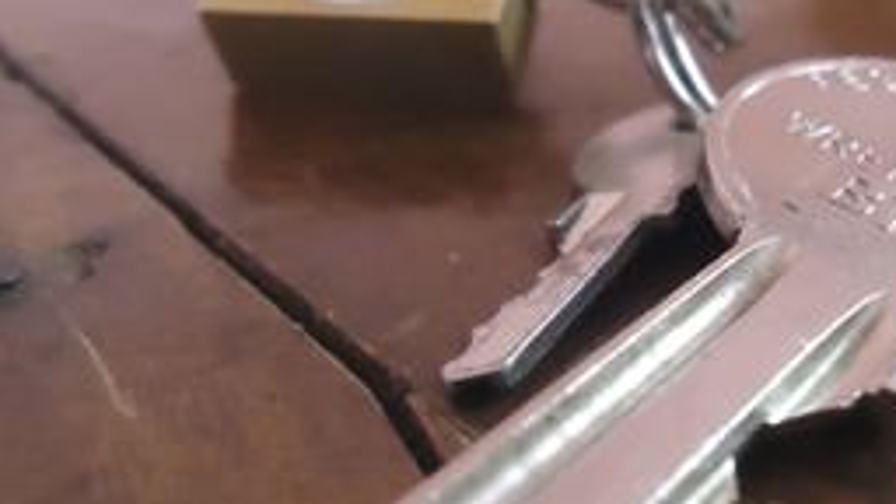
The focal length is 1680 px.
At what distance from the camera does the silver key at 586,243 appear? About 10.2 cm
